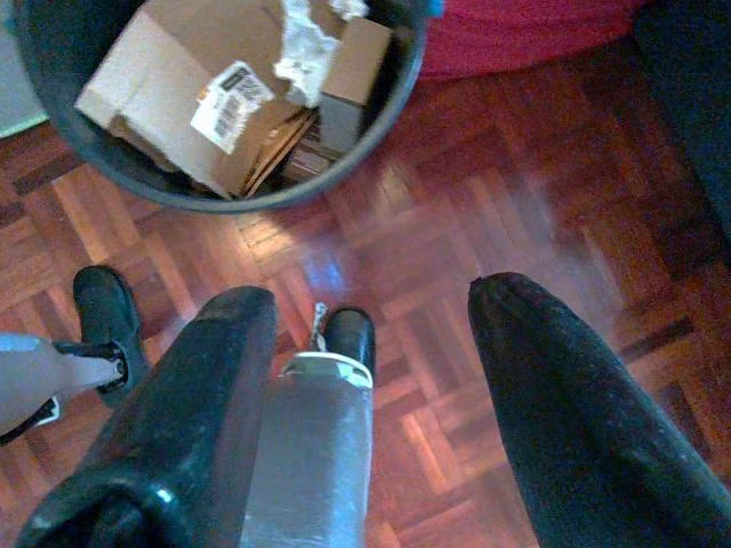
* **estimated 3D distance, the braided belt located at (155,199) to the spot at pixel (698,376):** Not visible
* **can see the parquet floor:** Yes
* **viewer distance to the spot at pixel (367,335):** 23.9in
